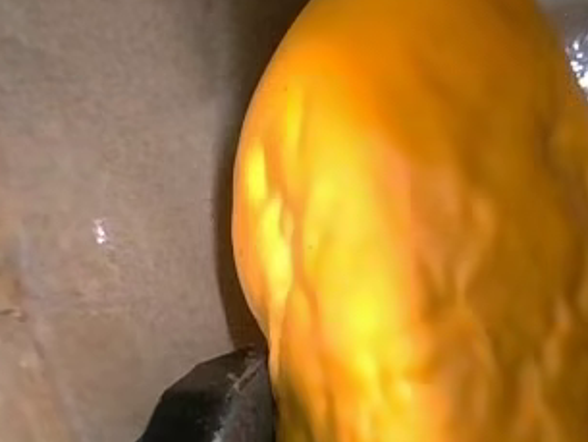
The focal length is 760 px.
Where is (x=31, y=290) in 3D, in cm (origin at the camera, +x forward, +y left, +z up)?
(9.1, 2.9, -0.8)

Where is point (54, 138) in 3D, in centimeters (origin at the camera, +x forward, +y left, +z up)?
(9.9, 2.9, 1.0)

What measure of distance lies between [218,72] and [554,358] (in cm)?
6.8

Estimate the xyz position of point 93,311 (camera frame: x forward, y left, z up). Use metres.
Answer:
(0.094, 0.024, -0.011)

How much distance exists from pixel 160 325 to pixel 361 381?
0.117 feet

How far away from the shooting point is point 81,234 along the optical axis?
97 mm

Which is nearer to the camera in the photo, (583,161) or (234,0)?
(583,161)

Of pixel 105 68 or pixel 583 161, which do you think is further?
pixel 105 68

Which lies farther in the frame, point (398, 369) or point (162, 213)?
point (162, 213)

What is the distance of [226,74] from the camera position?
0.117 metres

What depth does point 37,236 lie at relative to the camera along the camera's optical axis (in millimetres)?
93

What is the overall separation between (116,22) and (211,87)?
0.015 m

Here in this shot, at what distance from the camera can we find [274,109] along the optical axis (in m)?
0.085

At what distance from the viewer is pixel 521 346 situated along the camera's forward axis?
6.9 centimetres

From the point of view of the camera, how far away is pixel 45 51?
101 millimetres

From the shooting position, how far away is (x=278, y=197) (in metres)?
0.083

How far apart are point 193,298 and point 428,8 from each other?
48 mm

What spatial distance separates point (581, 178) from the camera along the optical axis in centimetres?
7.7

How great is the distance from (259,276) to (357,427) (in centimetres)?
2.2

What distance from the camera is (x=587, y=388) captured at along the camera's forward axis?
0.070 m

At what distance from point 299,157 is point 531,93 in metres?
0.025
